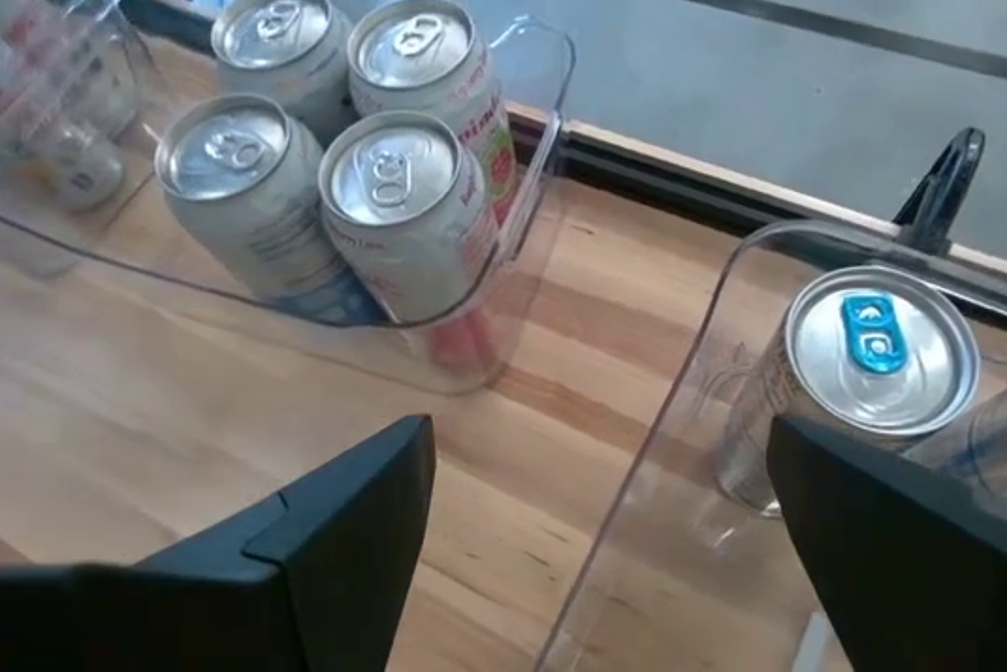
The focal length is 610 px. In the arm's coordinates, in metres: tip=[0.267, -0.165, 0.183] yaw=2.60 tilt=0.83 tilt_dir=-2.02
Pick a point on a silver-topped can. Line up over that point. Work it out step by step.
Silver-topped can: at (413, 230)
Where the gripper would land: (618, 561)
Offset right in the image ≈ -0.068 m
Offset up in the image ≈ 0.099 m
Image right, in the arm's axes = (cos(yaw), sin(yaw)) = (cos(2.60), sin(2.60)) = (-0.857, 0.516)
Image up, in the arm's axes = (-sin(yaw), cos(yaw)) = (-0.516, -0.857)
Move = offset right × image right + offset up × image up = -0.068 × (-0.857, 0.516) + 0.099 × (-0.516, -0.857) = (0.007, -0.120) m
New position = tip + move = (0.267, -0.165) + (0.007, -0.120) = (0.274, -0.285) m
Distance to move = √(0.007² + (-0.120)²) = 0.120 m
Lined up to begin with (within 0.02 m)? 0.120 ≥ 0.02, so no
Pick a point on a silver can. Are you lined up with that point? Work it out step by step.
Silver can: at (868, 364)
Where the gripper would land: (618, 561)
Offset right in the image ≈ 0.073 m
Offset up in the image ≈ 0.037 m
Image right, in the arm's axes = (cos(yaw), sin(yaw)) = (cos(2.60), sin(2.60)) = (-0.857, 0.516)
Image up, in the arm's axes = (-sin(yaw), cos(yaw)) = (-0.516, -0.857)
Move = offset right × image right + offset up × image up = 0.073 × (-0.857, 0.516) + 0.037 × (-0.516, -0.857) = (-0.082, 0.006) m
New position = tip + move = (0.267, -0.165) + (-0.082, 0.006) = (0.185, -0.159) m
Distance to move = √((-0.082)² + 0.006²) = 0.082 m
Lined up (within 0.02 m)? 0.082 ≥ 0.02, so no
